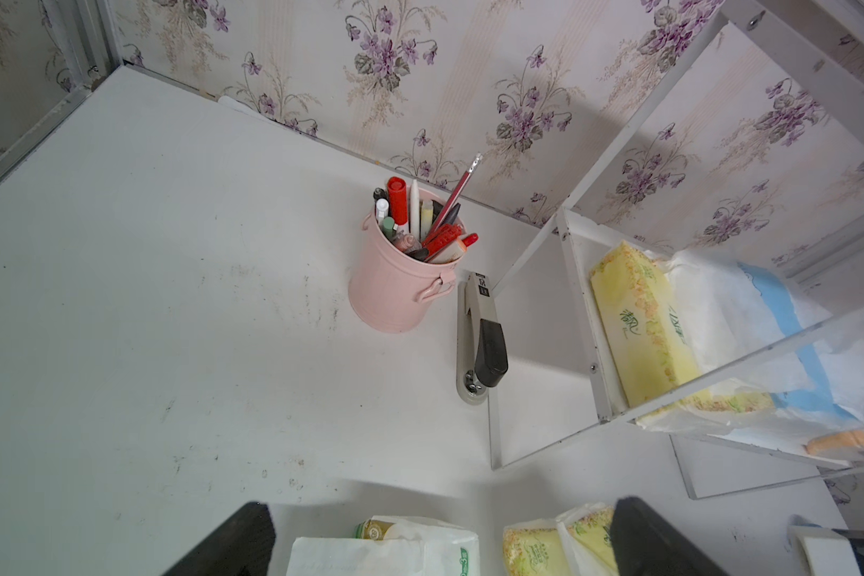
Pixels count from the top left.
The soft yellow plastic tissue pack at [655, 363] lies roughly 190 millimetres from the fingertips.
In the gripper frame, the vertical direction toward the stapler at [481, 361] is down.
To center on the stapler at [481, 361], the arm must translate right.
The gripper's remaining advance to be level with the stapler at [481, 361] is 239 millimetres.
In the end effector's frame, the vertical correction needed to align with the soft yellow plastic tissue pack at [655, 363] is 41 millimetres down.
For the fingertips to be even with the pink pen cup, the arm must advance 243 millimetres.
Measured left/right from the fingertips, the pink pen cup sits 45 millimetres to the left.
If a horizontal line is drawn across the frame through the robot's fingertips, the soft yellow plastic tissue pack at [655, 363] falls above it.
